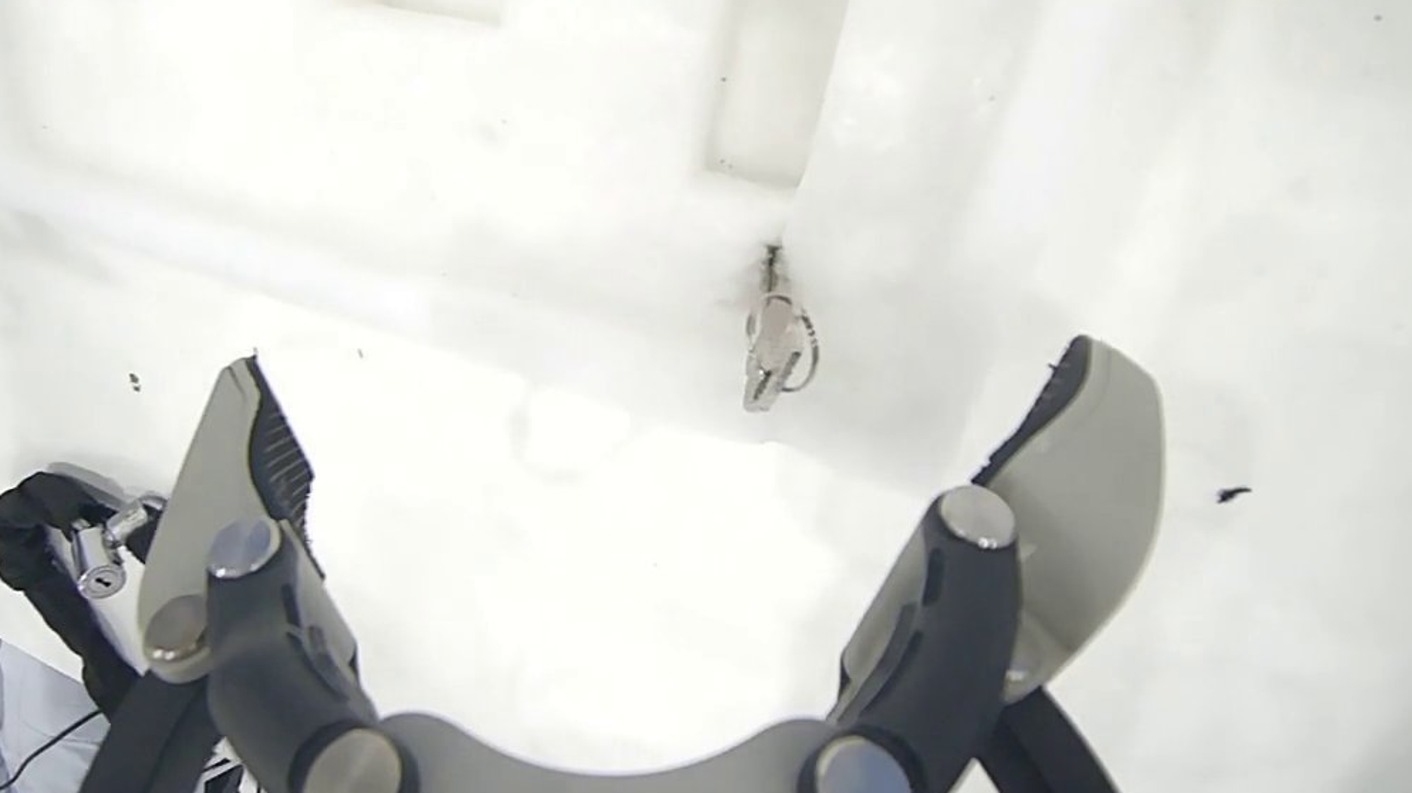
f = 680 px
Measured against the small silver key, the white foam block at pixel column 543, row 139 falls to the left in the image.
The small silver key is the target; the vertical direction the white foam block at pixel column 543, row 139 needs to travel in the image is down.
